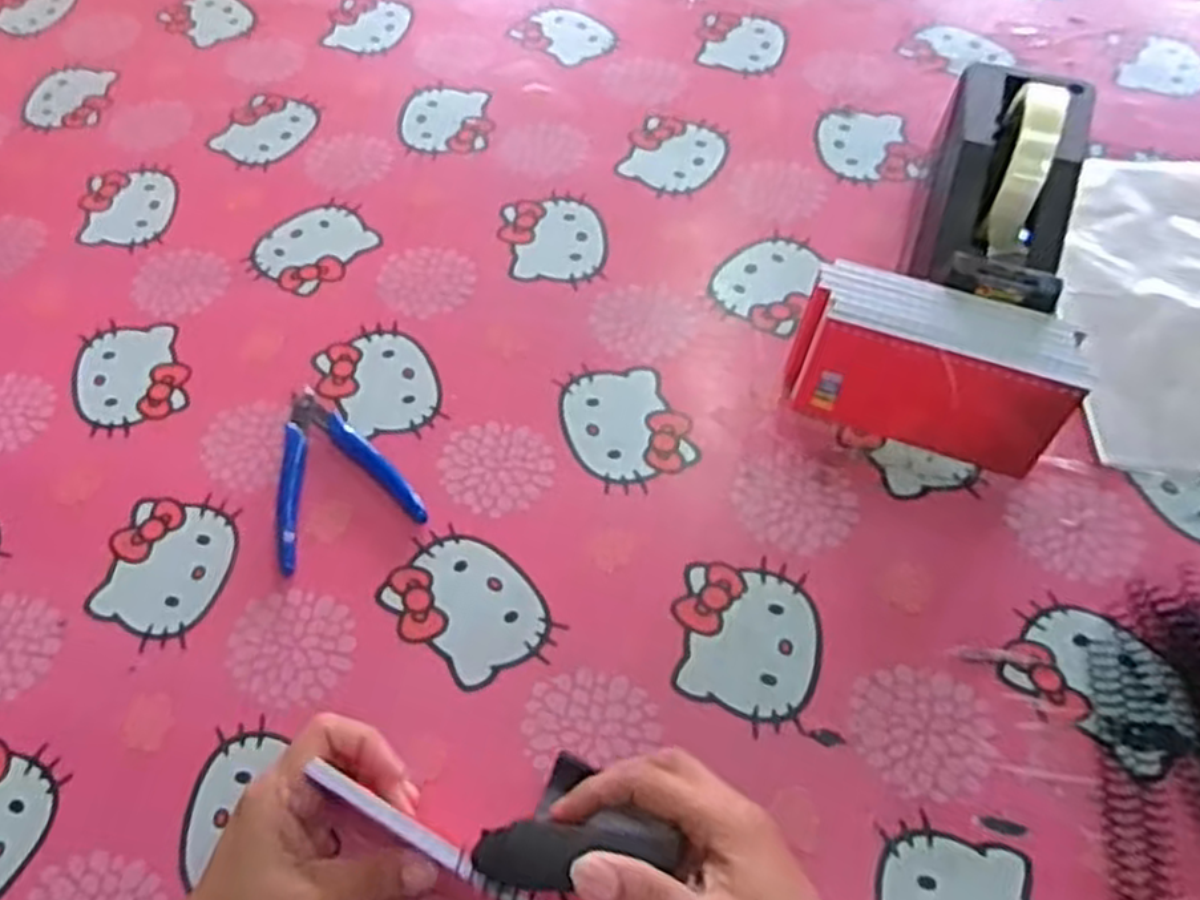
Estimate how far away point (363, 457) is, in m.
0.548
